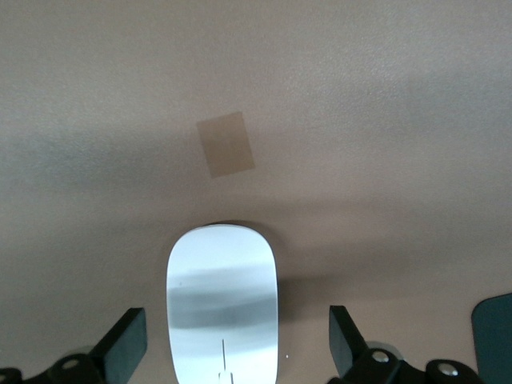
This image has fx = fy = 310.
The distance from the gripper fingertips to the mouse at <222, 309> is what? 0.4 in
